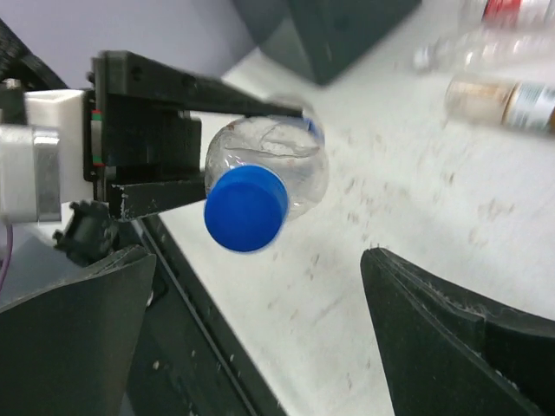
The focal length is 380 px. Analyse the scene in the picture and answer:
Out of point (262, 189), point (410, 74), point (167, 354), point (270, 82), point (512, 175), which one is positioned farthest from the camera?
point (270, 82)

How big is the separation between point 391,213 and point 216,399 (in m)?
0.328

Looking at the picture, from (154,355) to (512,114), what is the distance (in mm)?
573

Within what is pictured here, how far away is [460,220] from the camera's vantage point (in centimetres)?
47.3

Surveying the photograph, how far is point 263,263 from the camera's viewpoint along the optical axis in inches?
21.30

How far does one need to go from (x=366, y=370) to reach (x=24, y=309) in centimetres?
41.1

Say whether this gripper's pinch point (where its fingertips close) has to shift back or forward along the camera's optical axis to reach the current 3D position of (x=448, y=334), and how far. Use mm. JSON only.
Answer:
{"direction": "back", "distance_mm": 65}

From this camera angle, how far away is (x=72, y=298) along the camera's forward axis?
8.8 centimetres

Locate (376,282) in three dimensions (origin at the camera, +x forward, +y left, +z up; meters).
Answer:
(0.134, -0.035, -0.026)

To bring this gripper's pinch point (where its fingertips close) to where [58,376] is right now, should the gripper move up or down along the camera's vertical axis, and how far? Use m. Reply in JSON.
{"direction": "down", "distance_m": 0.019}

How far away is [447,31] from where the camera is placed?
2.087ft

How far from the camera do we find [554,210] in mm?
440

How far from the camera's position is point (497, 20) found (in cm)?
57.4

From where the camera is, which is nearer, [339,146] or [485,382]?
[485,382]

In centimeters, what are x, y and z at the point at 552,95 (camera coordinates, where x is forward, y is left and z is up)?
(45.4, -32.7, 13.4)

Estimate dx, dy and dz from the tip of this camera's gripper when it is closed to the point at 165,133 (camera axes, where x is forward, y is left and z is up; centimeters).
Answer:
(6.8, 5.7, 6.2)

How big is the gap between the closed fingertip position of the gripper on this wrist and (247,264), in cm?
40.7

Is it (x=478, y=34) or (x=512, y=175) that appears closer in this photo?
(x=512, y=175)

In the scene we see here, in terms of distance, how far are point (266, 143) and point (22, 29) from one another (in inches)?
24.05

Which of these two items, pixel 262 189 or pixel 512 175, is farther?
pixel 512 175

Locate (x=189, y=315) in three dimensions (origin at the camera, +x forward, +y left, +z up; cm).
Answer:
(54.2, 12.8, -15.5)

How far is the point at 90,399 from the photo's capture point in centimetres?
9.5

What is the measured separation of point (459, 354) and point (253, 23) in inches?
28.34

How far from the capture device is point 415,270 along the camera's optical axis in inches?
4.52

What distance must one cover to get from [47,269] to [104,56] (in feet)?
2.153

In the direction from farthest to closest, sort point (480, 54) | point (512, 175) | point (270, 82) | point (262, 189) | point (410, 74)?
point (270, 82)
point (410, 74)
point (480, 54)
point (512, 175)
point (262, 189)

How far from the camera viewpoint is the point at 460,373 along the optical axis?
0.080 meters
